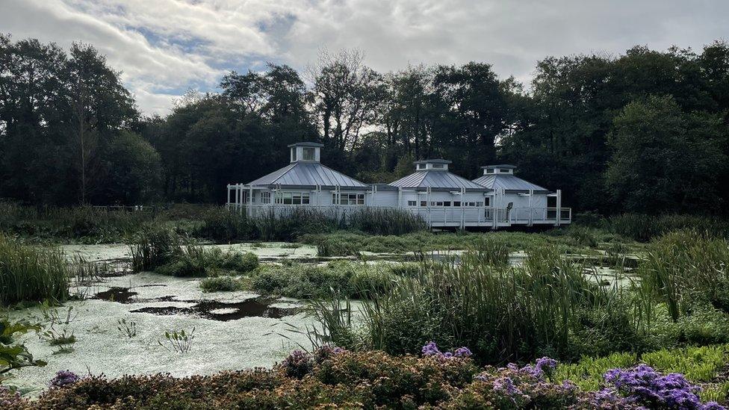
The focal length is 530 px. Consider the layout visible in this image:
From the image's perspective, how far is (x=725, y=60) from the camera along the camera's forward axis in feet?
116

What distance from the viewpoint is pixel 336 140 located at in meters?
48.8

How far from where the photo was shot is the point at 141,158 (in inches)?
1421

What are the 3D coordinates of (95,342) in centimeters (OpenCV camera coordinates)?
(-327, 167, 645)

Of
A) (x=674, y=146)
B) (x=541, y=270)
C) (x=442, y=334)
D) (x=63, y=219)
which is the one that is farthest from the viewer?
(x=674, y=146)

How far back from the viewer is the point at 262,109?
4638cm

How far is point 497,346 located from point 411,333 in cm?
92

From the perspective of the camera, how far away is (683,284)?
7.60 meters

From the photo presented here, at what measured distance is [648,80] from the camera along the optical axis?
36.2 meters

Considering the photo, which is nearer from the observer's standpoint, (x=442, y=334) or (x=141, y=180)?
(x=442, y=334)

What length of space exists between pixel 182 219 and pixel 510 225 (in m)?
19.3

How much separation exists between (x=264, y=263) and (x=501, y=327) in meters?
9.21

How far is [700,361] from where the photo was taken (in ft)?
16.5

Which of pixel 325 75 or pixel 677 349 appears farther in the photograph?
pixel 325 75

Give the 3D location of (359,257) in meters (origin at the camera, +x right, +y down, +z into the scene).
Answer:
(-0.14, 1.49, 15.11)

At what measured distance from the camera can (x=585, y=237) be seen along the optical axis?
2189 centimetres

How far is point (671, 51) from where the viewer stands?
1448 inches

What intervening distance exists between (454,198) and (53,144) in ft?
84.2

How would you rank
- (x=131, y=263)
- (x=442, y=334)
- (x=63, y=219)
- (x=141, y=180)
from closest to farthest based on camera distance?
(x=442, y=334) → (x=131, y=263) → (x=63, y=219) → (x=141, y=180)

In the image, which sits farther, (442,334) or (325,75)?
(325,75)

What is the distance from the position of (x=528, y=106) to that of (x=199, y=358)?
41.5 metres

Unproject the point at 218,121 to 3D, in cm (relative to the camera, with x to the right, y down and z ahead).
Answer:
(-1125, -644, 4078)

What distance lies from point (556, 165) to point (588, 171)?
2.31 meters
